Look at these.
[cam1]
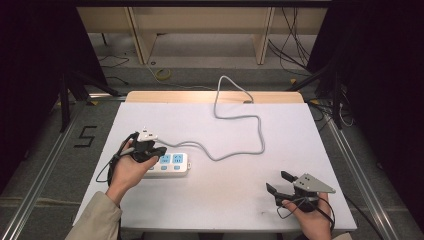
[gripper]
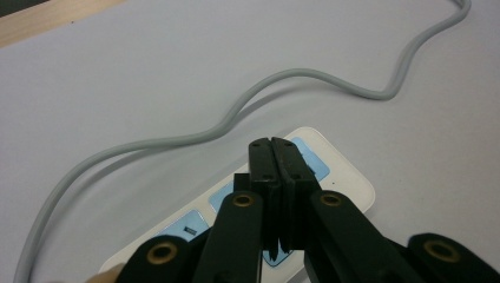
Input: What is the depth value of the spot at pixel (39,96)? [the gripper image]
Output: 9.4 inches
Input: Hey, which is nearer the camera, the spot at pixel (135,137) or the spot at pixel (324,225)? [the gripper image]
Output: the spot at pixel (324,225)
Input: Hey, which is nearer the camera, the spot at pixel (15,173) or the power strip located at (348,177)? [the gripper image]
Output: the power strip located at (348,177)
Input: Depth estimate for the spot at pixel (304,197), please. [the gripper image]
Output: 3.0 inches
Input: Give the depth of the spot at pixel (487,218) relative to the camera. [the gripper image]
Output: 7.3 inches
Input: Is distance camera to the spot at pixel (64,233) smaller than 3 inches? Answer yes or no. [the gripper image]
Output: no
